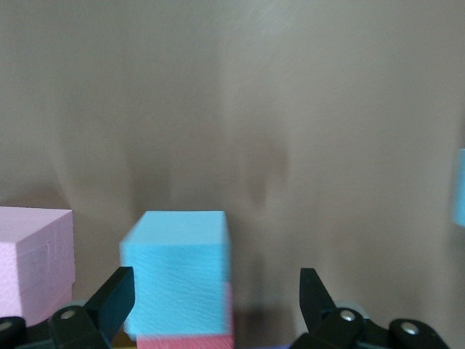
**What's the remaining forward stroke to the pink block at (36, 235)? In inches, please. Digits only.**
0.4

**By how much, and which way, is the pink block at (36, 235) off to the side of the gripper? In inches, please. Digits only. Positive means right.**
-4.4

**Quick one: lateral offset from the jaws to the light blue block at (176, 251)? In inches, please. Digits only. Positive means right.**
-0.8

